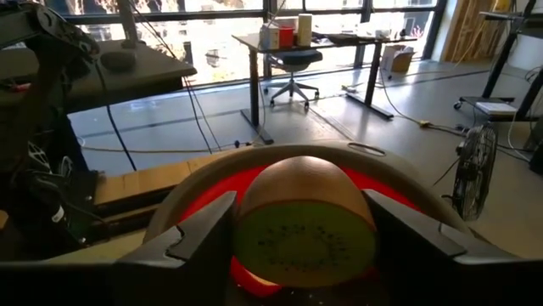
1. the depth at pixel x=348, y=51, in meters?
3.8 m
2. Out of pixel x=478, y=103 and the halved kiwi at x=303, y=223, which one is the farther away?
pixel x=478, y=103
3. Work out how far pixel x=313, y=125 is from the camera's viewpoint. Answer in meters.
2.7 m
